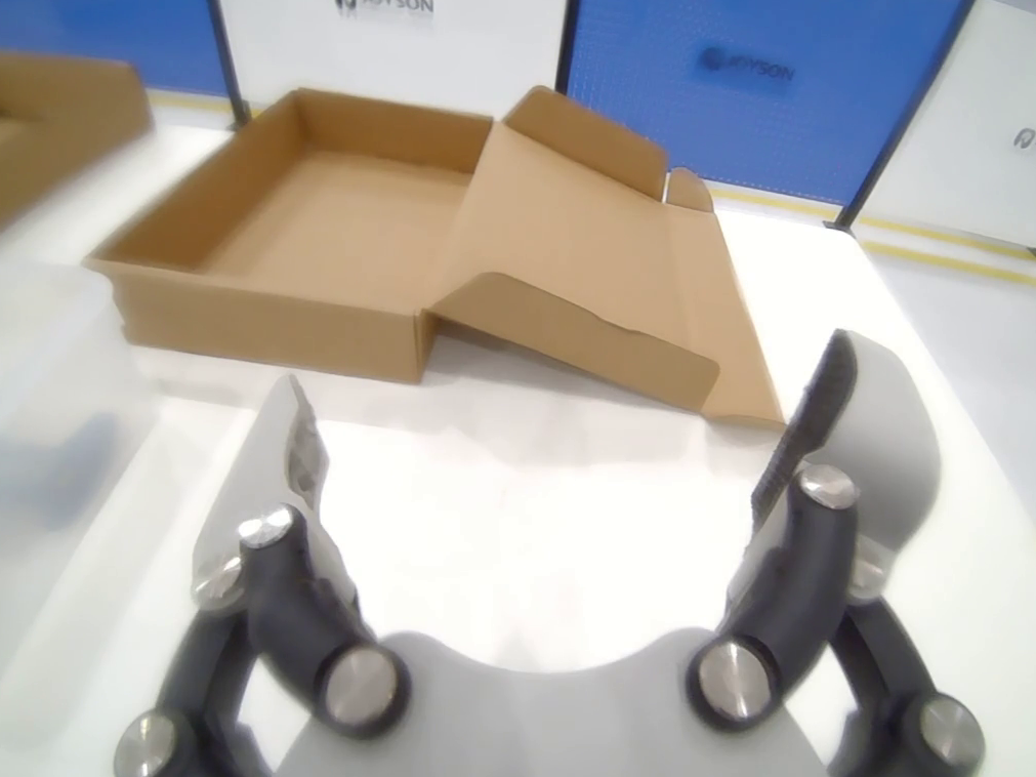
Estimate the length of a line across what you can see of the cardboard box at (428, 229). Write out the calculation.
Physical span ≈ 49.1 cm
Endpoints: (166, 198), (731, 266)
Apparent span = √((731 - 166)² + (266 - 198)²) = 569 px
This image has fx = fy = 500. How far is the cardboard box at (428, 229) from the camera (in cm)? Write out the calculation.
Distance = focal length · physical span / apparent span = 500 · 49.1 / 569 = 43.1 cm
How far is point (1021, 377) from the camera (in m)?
1.885
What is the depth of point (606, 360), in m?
0.323
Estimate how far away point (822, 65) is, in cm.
201.1
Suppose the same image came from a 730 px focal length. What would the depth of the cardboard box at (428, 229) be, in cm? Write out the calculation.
Distance = focal length · physical span / apparent span = 730 · 49.1 / 569 = 63.0 cm
